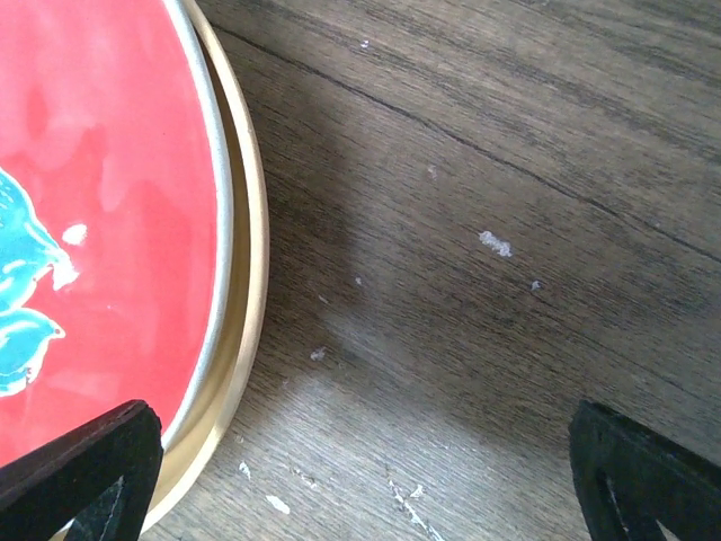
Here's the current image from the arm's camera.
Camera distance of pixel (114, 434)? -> 7.7 cm
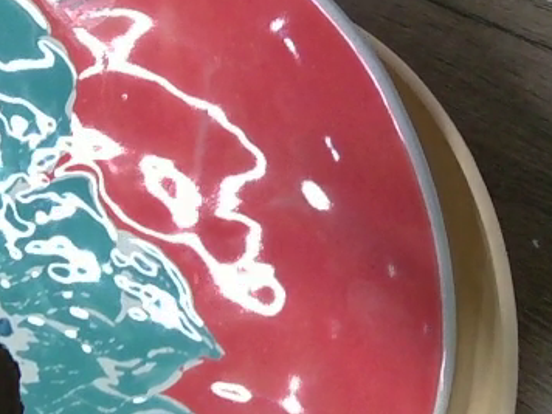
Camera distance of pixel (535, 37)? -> 16.1 cm
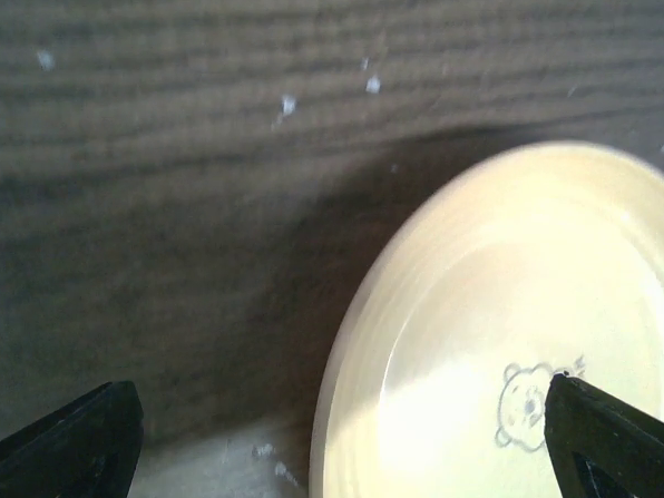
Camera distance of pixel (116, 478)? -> 8.6 cm
